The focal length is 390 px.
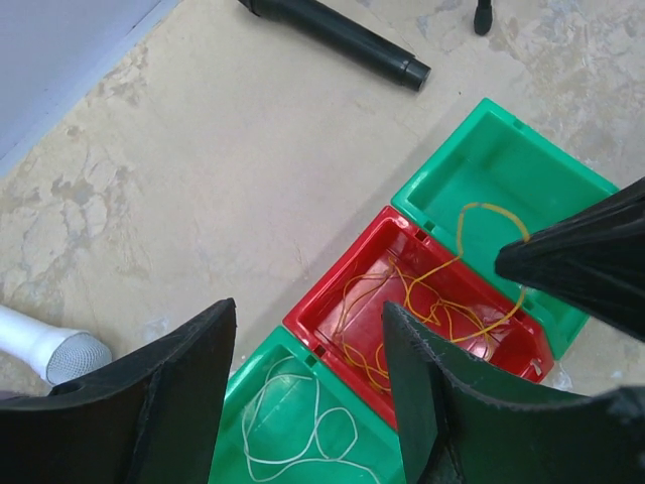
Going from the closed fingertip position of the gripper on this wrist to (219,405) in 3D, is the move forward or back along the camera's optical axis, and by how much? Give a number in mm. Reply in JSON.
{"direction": "back", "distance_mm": 23}

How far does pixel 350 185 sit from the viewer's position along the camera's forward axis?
388mm

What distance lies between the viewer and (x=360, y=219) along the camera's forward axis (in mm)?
379

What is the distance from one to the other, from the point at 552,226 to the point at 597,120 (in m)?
0.279

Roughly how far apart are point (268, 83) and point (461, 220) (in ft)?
0.811

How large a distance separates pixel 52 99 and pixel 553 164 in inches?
20.13

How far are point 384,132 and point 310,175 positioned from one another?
0.087 m

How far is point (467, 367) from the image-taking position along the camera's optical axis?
84 mm

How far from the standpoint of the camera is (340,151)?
0.397 meters

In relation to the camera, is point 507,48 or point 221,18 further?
point 221,18

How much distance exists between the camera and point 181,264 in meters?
0.380

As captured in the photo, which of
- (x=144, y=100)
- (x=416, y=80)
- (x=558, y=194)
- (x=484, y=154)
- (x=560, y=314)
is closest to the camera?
(x=560, y=314)

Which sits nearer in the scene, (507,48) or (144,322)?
(144,322)

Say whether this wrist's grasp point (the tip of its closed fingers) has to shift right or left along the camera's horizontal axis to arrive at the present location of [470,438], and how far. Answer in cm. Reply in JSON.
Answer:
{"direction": "right", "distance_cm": 3.1}

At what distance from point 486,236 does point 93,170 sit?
40.3cm

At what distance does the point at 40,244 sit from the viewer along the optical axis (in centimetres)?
39.4

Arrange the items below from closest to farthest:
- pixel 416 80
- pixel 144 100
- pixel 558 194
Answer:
pixel 558 194 → pixel 416 80 → pixel 144 100

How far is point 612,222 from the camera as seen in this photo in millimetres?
161

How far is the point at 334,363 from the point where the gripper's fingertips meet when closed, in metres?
0.138

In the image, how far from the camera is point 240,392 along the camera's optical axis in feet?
0.910

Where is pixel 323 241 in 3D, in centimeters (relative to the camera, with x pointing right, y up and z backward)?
(-0.6, 0.4, -37.7)

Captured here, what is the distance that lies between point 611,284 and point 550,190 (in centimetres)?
19.1

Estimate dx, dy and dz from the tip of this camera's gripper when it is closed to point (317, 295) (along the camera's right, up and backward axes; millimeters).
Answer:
(0, -12, -135)

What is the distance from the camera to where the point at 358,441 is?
332 millimetres

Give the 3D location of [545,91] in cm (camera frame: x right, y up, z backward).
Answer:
(22.2, 15.7, -39.8)

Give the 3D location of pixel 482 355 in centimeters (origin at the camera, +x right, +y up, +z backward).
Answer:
(13.4, -9.6, -34.1)

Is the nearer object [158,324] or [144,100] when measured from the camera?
[158,324]
